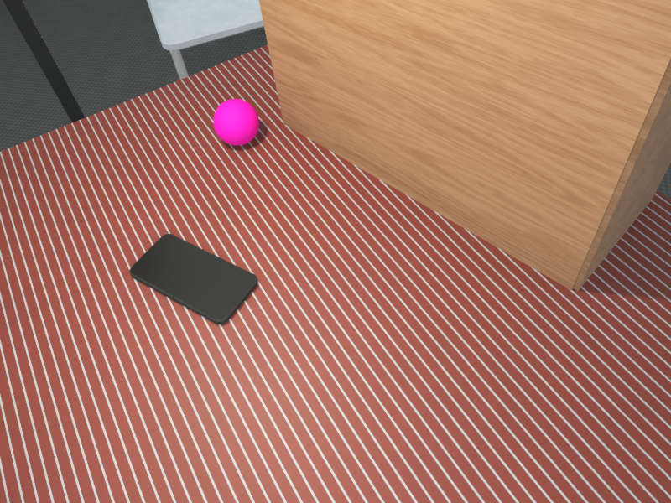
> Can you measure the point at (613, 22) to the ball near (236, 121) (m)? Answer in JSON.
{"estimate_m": 0.463}
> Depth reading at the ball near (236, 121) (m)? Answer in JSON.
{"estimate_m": 0.721}
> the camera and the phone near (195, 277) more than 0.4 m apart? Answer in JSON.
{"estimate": true}
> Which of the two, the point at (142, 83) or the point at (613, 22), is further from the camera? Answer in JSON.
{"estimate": "point at (142, 83)"}
